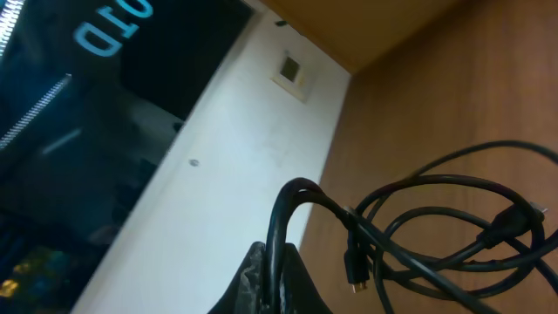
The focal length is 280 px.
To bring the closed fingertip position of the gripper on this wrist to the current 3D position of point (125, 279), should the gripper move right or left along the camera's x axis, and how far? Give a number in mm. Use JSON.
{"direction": "left", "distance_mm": 288}

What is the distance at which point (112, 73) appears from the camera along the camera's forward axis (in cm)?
65.5

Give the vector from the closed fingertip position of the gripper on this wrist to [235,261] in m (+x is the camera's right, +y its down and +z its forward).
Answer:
(-0.098, 0.201, 0.544)

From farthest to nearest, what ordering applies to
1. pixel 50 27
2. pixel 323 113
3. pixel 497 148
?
1. pixel 323 113
2. pixel 50 27
3. pixel 497 148

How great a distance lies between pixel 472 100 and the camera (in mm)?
511

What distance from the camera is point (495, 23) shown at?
56.1cm

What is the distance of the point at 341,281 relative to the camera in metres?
0.550

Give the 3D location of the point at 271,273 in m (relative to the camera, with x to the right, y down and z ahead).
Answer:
(-0.002, 0.031, 0.075)

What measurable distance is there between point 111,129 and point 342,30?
727 millimetres

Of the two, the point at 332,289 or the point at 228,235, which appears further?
the point at 228,235

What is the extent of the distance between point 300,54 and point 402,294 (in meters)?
0.738

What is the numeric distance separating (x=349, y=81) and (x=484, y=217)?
0.721 meters

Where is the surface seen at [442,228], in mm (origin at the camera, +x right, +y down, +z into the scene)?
(250, 110, 432)

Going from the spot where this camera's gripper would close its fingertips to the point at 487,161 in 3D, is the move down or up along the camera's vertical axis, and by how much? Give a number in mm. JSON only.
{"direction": "up", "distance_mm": 27}

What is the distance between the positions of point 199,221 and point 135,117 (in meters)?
0.286

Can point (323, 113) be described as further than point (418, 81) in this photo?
Yes

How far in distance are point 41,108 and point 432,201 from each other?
76.6 cm

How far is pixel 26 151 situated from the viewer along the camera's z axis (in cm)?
53.9

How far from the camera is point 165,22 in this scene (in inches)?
29.94

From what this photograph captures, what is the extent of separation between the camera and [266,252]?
83mm

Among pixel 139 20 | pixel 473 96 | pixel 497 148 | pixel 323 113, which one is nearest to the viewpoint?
pixel 497 148

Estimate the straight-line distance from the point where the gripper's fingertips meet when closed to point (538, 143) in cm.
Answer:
45.6

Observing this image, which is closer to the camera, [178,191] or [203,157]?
[178,191]

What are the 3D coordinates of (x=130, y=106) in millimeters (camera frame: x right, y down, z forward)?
(-348, -118, 657)

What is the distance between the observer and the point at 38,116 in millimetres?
562

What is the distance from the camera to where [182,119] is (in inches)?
28.02

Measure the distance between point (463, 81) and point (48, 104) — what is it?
33.07 inches
